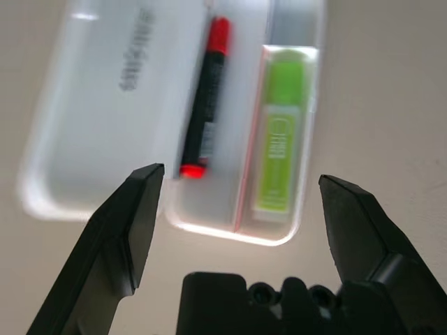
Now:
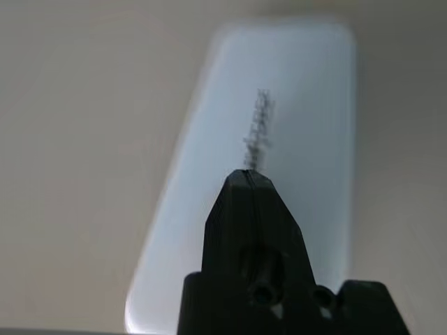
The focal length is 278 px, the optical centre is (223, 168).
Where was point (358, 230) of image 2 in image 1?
[328, 152]
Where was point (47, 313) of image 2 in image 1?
hidden
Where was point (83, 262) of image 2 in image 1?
hidden
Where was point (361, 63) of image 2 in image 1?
[330, 10]
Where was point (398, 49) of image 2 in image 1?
out of view
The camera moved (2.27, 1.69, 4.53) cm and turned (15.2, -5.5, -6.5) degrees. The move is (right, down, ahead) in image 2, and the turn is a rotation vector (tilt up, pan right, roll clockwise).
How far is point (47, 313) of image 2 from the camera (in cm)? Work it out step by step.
Same point in image 1: hidden, so can't triangulate
Depth by eye ≈ 15.1 cm
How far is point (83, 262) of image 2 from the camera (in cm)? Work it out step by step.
Same point in image 1: hidden, so can't triangulate
Depth by eye ≈ 16.0 cm
